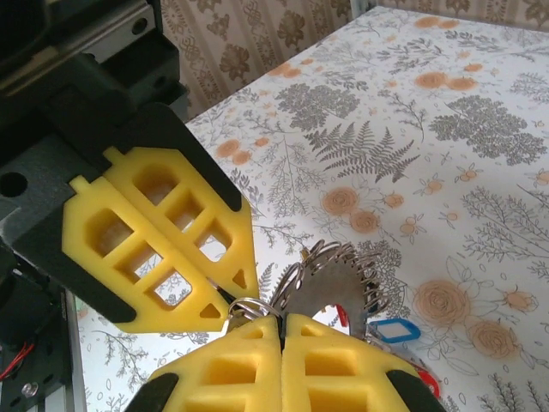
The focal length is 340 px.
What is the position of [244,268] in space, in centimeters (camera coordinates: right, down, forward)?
(-1.0, 2.0, 10.5)

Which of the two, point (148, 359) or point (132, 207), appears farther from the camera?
point (148, 359)

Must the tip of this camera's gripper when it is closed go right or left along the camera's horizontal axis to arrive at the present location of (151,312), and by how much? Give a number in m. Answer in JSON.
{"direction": "left", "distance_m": 0.036}

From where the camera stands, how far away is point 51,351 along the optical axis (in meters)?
0.355

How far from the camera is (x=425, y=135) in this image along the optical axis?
1.301 feet

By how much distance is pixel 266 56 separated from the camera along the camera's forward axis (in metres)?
0.704

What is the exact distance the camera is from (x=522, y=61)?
0.427m

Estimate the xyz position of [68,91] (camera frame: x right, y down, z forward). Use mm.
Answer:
(-53, -29, 83)

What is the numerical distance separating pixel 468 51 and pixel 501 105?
0.136 m

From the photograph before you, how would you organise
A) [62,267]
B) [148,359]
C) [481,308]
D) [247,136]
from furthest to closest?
[247,136]
[148,359]
[481,308]
[62,267]

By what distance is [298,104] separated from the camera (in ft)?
1.737

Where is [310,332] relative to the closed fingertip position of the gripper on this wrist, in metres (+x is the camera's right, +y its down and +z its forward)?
(0.007, -0.005, -0.013)

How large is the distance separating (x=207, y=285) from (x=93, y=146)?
0.048m

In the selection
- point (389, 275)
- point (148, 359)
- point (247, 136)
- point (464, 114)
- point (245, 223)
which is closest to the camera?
point (245, 223)

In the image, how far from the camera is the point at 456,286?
0.274 m

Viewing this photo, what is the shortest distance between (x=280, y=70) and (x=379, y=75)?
0.642 ft

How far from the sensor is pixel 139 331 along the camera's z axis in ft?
0.296

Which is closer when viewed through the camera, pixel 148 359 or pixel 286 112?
pixel 148 359

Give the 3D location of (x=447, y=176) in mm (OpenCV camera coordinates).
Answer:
(178, -31, 348)

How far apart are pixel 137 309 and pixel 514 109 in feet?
1.460

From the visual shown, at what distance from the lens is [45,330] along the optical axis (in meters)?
0.375

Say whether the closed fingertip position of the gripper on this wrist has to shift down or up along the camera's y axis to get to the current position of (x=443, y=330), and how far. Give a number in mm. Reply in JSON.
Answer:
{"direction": "down", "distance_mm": 60}

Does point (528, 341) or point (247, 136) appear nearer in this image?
point (528, 341)

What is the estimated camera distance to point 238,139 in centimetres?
51.9

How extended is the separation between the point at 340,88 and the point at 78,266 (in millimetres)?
502

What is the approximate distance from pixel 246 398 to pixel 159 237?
1.98 inches

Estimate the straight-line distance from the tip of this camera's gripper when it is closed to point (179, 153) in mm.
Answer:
58
